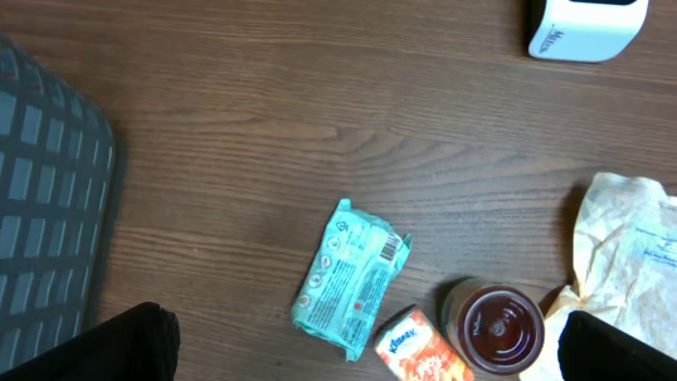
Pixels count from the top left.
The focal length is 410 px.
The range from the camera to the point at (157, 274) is 397 millimeters.
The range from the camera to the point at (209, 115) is 417 millimeters.
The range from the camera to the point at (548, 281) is 371 millimeters.
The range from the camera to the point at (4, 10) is 450 millimeters.
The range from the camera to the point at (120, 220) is 407 millimeters.
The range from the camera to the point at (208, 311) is 389 millimeters.
